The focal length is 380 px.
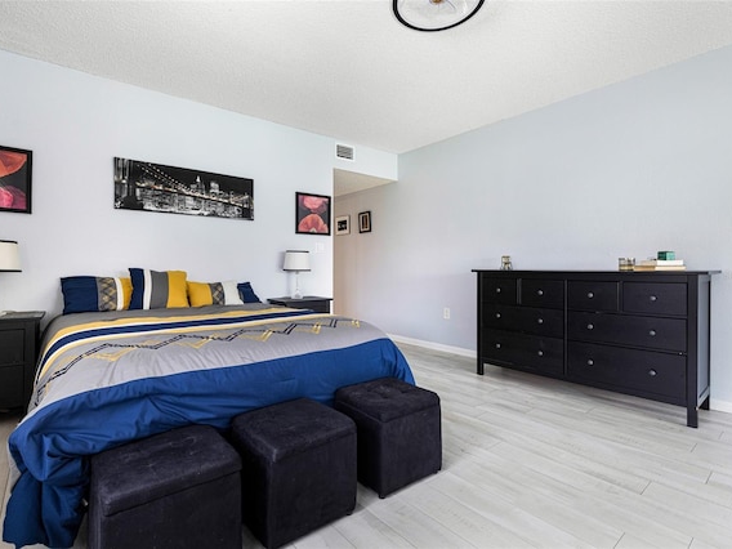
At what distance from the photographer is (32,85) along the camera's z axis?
282 centimetres

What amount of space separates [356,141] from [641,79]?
2.79 meters

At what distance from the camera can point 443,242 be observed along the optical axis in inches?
183

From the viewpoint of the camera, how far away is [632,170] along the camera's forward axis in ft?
10.4

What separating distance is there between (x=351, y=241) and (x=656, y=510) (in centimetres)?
486

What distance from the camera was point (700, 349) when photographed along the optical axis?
263 centimetres

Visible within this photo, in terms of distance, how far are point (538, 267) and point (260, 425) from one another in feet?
10.3

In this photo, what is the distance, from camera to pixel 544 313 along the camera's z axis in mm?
3169

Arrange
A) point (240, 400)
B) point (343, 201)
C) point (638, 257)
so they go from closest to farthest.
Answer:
point (240, 400)
point (638, 257)
point (343, 201)

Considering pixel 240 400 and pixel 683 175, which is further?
pixel 683 175

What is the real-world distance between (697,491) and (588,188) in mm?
2439

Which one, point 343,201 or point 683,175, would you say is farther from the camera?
point 343,201

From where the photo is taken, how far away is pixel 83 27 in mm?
2431

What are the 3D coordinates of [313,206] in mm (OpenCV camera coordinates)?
(-605, -779, 4416)

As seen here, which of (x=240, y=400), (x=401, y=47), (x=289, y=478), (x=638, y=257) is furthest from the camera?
(x=638, y=257)

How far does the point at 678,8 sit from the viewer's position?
230 cm

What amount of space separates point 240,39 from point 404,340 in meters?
3.86

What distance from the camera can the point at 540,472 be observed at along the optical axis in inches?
75.8

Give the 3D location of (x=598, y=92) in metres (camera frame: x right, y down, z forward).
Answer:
(1.99, -1.56, 3.34)

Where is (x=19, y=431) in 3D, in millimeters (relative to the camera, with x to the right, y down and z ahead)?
(-1106, 500, 1201)

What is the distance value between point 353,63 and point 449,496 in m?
2.85

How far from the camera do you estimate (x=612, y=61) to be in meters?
2.88
